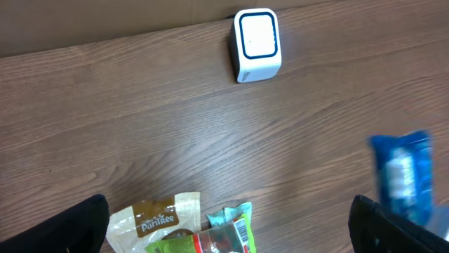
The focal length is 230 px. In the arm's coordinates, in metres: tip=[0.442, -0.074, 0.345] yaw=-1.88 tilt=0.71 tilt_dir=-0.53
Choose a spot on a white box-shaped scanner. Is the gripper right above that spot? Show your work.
White box-shaped scanner: at (255, 44)
Where the gripper would land: (189, 187)
Error right in the image ~ 0.108 m
Error up in the image ~ 0.270 m
Image right, in the arm's axes = (cos(yaw), sin(yaw)) = (cos(-1.88), sin(-1.88)) = (-0.304, -0.953)
Image up, in the arm's axes = (-sin(yaw), cos(yaw)) = (0.953, -0.304)
Move = error right * image right + error up * image up = 0.108 * (-0.304, -0.953) + 0.270 * (0.953, -0.304) = (0.224, -0.185) m
New position = tip + move = (0.442, -0.074) + (0.224, -0.185) = (0.666, -0.259) m
Length of the move = sqrt(0.224**2 + (-0.185)**2) = 0.291 m
Lined up (within 0.02 m)? 0.291 >= 0.02, so no
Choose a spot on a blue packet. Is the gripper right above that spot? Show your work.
Blue packet: at (403, 152)
Where the gripper would land: (189, 187)
Error right in the image ~ 0.208 m
Error up in the image ~ 0.042 m
Image right, in the arm's axes = (cos(yaw), sin(yaw)) = (cos(-1.88), sin(-1.88)) = (-0.304, -0.953)
Image up, in the arm's axes = (-sin(yaw), cos(yaw)) = (0.953, -0.304)
Move = error right * image right + error up * image up = 0.208 * (-0.304, -0.953) + 0.042 * (0.953, -0.304) = (-0.023, -0.211) m
New position = tip + move = (0.442, -0.074) + (-0.023, -0.211) = (0.419, -0.285) m
Length of the move = sqrt((-0.023)**2 + (-0.211)**2) = 0.212 m
Lined up (within 0.02 m)? 0.212 >= 0.02, so no
